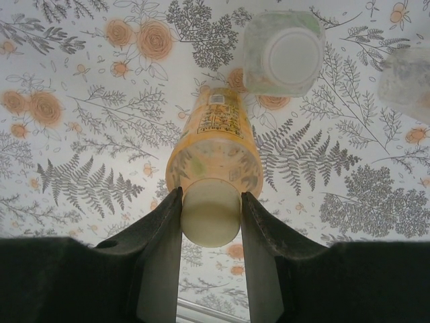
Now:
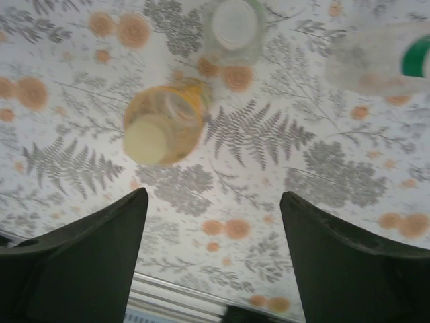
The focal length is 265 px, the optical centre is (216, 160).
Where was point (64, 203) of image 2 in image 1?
[81, 221]
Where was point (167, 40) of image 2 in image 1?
[194, 51]
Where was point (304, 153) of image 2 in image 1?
[346, 178]
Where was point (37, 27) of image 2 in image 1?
[49, 36]
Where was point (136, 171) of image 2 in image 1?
[157, 192]
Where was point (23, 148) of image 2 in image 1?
[37, 165]
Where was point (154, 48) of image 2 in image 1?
[178, 60]
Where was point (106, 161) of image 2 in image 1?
[124, 180]
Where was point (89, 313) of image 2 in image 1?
on the gripper
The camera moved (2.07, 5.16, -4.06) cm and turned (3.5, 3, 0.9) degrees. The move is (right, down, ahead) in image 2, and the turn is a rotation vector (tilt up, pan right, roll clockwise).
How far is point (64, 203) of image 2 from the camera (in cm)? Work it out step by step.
Match in image 1: (81, 221)
Lens distortion: small
With the camera's turn undone = (81, 221) rotated by (-3.5, -3, -0.9) degrees = (62, 243)
Shift in y = 243 - 203 = 40 px
Pixels from centre = 243 - 160 = 83 px
Depth = (focal length · move down - pixels from centre · move ahead) / shift = (265 · 5.16 - 83 · (-4.06)) / 40 = (1367.4 - (-336.98)) / 40 = 1704.38 / 40 = 42.6 cm
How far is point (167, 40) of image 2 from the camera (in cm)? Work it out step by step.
Match in image 1: (194, 51)
Lens distortion: small
With the camera's turn undone = (194, 51) rotated by (-3.5, -3, -0.9) degrees = (179, 69)
Shift in y = 69 - 40 = 29 px
Pixels from centre = 69 - 160 = -91 px
Depth = (focal length · move down - pixels from centre · move ahead) / shift = (265 · 5.16 - (-91) · (-4.06)) / 29 = (1367.4 - 369.46) / 29 = 997.94 / 29 = 34.4 cm
